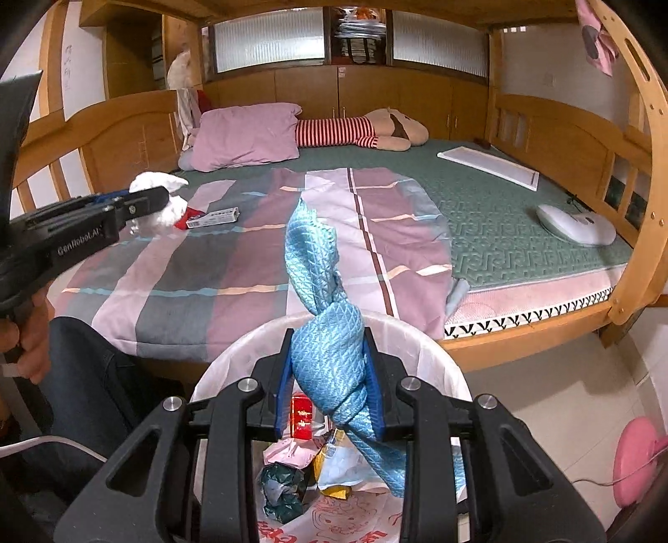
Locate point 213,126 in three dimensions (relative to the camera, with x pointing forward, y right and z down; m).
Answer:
(0.981, -0.552, -0.678)

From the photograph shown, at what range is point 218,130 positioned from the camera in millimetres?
982

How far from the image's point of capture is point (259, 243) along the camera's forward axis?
0.511 meters

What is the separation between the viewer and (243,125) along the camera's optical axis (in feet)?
3.327

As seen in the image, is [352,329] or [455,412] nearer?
[455,412]

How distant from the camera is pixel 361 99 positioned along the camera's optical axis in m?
1.320

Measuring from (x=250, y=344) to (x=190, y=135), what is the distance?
1305 mm

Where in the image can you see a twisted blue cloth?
[324, 293]

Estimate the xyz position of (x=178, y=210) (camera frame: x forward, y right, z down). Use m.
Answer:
(0.163, -0.114, -0.045)

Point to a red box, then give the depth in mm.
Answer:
(302,422), 265 mm

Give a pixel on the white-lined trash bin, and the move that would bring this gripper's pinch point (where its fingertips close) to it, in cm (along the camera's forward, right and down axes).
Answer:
(422, 338), offset (12.4, 9.5, 3.5)

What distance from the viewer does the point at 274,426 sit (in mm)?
63

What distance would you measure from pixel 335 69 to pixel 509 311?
1559mm

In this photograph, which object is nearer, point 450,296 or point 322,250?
point 322,250

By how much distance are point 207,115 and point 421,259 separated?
1.208 metres

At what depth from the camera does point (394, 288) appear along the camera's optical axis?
39.3 cm

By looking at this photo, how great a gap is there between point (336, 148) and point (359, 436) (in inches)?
48.44

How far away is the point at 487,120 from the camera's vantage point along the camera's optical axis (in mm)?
1333

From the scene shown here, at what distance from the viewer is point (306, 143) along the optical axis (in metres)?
1.145

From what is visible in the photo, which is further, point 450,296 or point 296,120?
point 296,120
